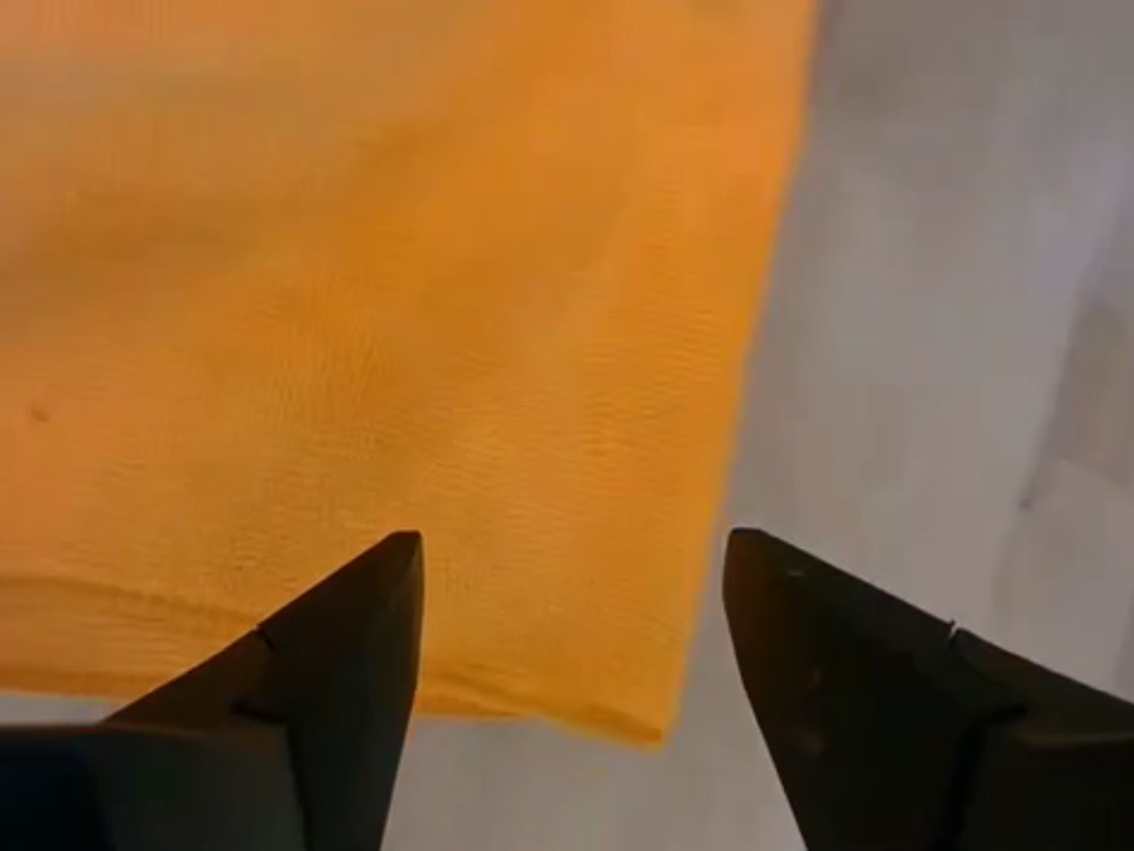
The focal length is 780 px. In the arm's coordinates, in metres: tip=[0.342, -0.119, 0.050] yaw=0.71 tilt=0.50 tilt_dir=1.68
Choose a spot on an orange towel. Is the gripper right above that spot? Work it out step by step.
Orange towel: at (228, 286)
Going straight down, the gripper lands at: (476, 546)
Error right in the picture ≈ -0.048 m
Error up in the picture ≈ 0.050 m
Picture right, in the arm's axes = (cos(yaw), sin(yaw)) = (cos(0.71), sin(0.71)) = (0.758, 0.652)
Picture up, in the arm's axes = (-sin(yaw), cos(yaw)) = (-0.652, 0.758)
Move = error right · picture right + error up · picture up = -0.048 · (0.758, 0.652) + 0.050 · (-0.652, 0.758) = (-0.069, 0.007) m
Target = tip + move = (0.342, -0.119) + (-0.069, 0.007) = (0.273, -0.112) m
Length of the move = √((-0.069)² + 0.007²) = 0.069 m
Lined up (within 0.02 m)? 0.069 ≥ 0.02, so no
